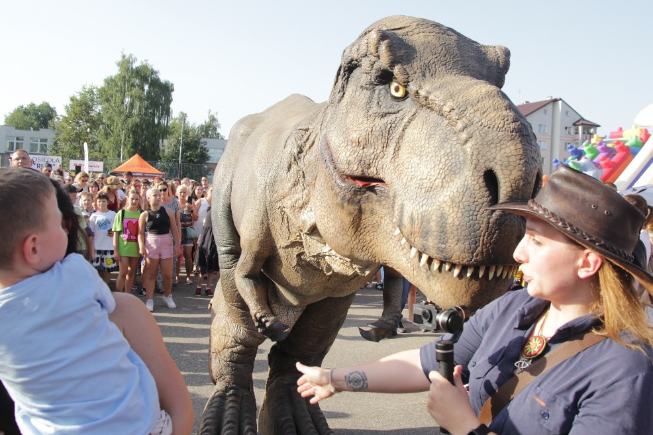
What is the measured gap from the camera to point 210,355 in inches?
138

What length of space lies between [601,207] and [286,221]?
148cm

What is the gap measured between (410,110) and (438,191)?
0.36m

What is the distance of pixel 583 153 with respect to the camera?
18378mm

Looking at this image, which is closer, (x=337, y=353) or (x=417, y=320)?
(x=417, y=320)

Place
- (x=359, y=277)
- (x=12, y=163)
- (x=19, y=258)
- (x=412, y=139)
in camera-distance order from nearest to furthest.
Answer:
(x=19, y=258) → (x=412, y=139) → (x=359, y=277) → (x=12, y=163)

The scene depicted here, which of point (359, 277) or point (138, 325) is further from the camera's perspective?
point (359, 277)

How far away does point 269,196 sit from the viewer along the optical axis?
2603mm

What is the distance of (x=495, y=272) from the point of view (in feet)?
5.49

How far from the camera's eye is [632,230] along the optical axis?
51.3 inches

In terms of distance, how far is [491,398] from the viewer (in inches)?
57.0

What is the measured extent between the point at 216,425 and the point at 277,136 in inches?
63.0

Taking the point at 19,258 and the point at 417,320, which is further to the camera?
the point at 417,320

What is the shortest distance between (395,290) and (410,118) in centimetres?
138

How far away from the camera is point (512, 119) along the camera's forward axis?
1.65 meters

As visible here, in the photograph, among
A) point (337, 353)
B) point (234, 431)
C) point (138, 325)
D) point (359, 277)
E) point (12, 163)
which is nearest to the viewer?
point (138, 325)

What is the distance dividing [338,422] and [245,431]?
33.4 inches

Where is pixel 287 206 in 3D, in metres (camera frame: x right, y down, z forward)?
(-0.17, -0.05, 2.52)

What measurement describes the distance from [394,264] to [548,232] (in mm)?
652

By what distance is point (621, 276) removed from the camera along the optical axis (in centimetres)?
131

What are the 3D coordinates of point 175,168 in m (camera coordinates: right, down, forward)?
(-7.12, -2.32, 27.44)

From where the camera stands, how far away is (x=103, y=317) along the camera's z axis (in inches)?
53.5

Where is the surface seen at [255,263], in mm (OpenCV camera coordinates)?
(-337, 216, 2760)
